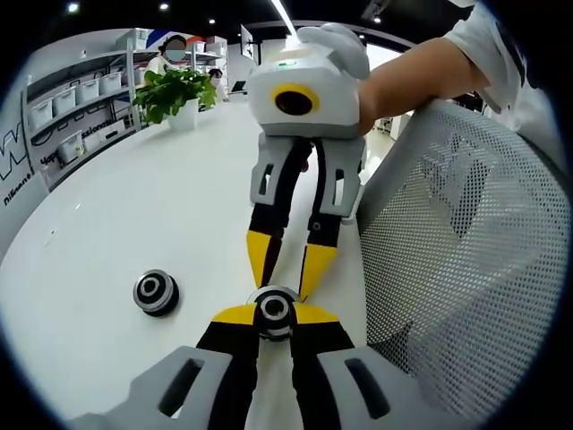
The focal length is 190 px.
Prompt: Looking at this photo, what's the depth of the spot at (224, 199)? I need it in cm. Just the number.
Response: 25.3

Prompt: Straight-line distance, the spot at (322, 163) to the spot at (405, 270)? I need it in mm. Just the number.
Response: 135

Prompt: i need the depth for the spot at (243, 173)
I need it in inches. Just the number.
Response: 12.4

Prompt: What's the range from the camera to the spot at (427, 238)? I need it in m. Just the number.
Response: 0.147

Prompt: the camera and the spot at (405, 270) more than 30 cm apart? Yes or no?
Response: No

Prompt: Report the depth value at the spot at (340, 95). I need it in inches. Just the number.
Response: 3.5

